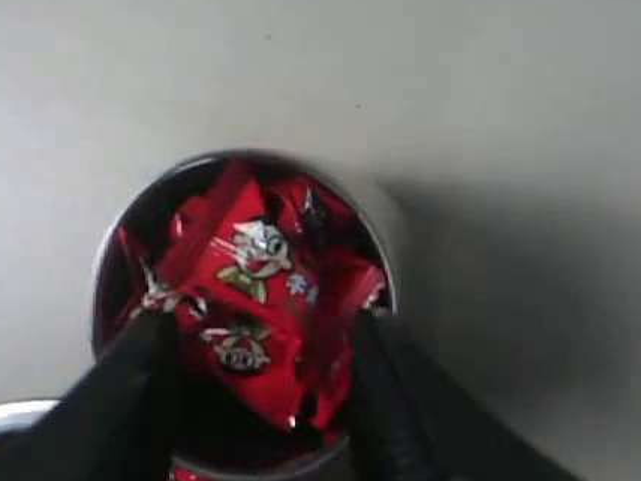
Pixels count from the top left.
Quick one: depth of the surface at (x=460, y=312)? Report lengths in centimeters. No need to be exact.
Around 22 cm.

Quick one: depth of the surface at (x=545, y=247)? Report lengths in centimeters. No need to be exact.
Around 21 cm.

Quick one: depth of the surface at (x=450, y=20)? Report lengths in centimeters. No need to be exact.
Around 21 cm.

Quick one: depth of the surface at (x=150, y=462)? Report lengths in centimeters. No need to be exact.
Around 10 cm.

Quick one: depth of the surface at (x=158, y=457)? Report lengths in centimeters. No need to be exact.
Around 10 cm.

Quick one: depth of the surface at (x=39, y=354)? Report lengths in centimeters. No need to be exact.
Around 24 cm.

